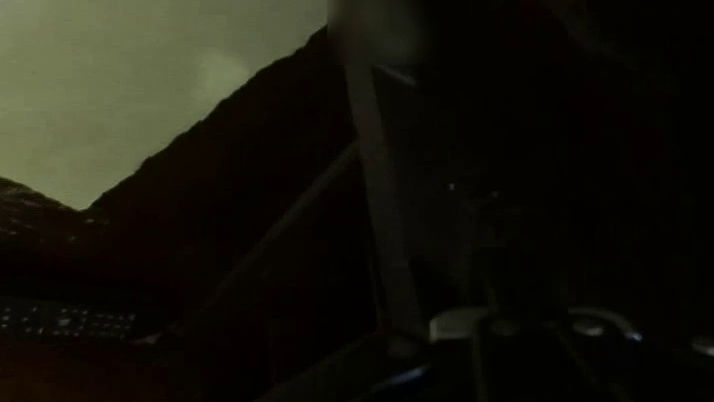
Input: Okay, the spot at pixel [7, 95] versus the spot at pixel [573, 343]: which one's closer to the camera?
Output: spot at pixel [573, 343]
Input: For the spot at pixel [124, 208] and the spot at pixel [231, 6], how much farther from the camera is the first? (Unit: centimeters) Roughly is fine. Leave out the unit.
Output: 12
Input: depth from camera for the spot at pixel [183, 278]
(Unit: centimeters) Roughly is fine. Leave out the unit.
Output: 56
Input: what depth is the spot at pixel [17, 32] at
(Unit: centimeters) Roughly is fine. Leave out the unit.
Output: 36
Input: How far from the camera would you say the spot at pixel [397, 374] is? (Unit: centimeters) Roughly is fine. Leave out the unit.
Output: 12
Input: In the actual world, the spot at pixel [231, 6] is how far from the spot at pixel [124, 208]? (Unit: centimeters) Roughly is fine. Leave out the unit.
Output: 18
